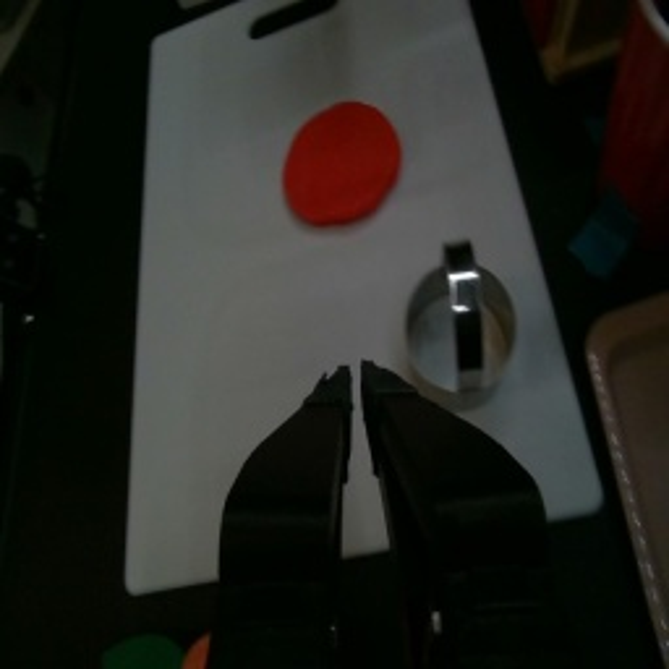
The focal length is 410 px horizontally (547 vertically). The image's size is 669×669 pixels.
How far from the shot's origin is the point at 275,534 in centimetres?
7.0

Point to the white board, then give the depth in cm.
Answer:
(226,369), 28.5 cm

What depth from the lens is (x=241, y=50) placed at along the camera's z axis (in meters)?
0.36

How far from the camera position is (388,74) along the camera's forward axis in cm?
32.3

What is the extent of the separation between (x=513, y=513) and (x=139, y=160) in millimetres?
377

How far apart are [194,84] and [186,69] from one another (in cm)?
1.9

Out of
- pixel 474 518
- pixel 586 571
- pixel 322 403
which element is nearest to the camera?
pixel 474 518

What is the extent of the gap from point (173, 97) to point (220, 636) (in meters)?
0.38

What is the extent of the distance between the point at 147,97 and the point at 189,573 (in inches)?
12.28

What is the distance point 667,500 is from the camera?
21.1cm

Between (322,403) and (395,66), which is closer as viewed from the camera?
(322,403)

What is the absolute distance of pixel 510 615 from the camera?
0.07m

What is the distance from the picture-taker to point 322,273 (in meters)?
0.29

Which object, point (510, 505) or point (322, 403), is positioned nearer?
point (510, 505)

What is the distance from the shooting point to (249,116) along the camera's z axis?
0.34 meters

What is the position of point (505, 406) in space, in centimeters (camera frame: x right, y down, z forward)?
(10.1, 3.2, 24.1)

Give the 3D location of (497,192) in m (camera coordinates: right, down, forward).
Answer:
(0.112, -0.073, 0.279)

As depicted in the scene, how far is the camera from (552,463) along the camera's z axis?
228 millimetres
